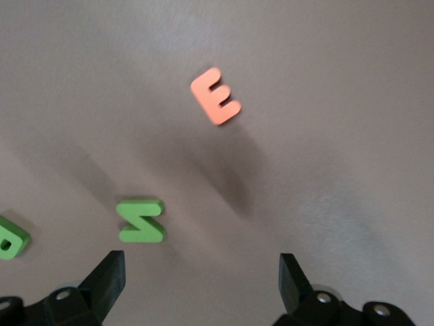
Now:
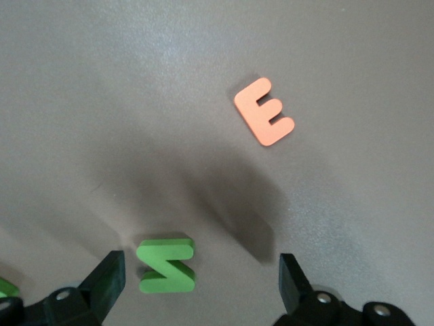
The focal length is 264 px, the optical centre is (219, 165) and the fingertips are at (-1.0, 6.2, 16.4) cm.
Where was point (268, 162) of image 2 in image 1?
[222, 138]
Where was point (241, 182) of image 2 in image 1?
[201, 154]
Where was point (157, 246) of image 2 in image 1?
[132, 204]
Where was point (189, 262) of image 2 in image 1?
[158, 217]
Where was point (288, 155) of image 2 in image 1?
[238, 132]
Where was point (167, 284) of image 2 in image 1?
[140, 235]
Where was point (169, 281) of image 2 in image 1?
[143, 233]
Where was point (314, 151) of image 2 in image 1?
[260, 129]
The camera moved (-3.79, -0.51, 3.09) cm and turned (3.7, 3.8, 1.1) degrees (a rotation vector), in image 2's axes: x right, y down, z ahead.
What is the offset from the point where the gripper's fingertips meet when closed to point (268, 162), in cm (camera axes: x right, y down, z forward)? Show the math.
Same point in image 1: (222, 138)
Lens distortion: small
Without the rotation = (222, 138) rotated by (-3.7, -3.8, -1.1) degrees = (204, 155)
Parallax in x = 204 - 268 = -64 px
Pixels from centre = 204 - 219 = -15 px
Depth = (focal length × move right - pixels from centre × move ahead) / parallax = (264 × (-3.79) - (-15) × 3.09) / (-64) = (-1000.56 - (-46.35)) / (-64) = -954.21 / (-64) = 14.9 cm
Right of the camera = (x - centre x) × depth / focal length = (268 - 219) × 14.9 / 264 = 2.8 cm
Down from the camera = (y - centre y) × depth / focal length = (162 - 165) × 14.9 / 264 = -0.2 cm
Offset = (right, down, depth) - fingertips = (2.8, -0.2, 14.9) - (-1.0, 6.2, 16.4) = (3.8, -6.4, -1.5) cm
Would closing now pinch that exact spot? no
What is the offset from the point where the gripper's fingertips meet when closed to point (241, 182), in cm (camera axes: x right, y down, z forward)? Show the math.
Same point in image 1: (201, 154)
Lens distortion: small
Without the rotation = (201, 154) rotated by (-3.7, -3.8, -1.1) degrees = (183, 172)
Parallax in x = 183 - 241 = -58 px
Pixels from centre = 183 - 219 = -36 px
Depth = (focal length × move right - pixels from centre × move ahead) / parallax = (264 × (-3.79) - (-36) × 3.09) / (-58) = (-1000.56 - (-111.24)) / (-58) = -889.32 / (-58) = 15.3 cm
Right of the camera = (x - centre x) × depth / focal length = (241 - 219) × 15.3 / 264 = 1.3 cm
Down from the camera = (y - centre y) × depth / focal length = (182 - 165) × 15.3 / 264 = 1.0 cm
Offset = (right, down, depth) - fingertips = (1.3, 1.0, 15.3) - (-1.0, 6.2, 16.4) = (2.3, -5.2, -1.1) cm
Would closing now pinch that exact spot? no
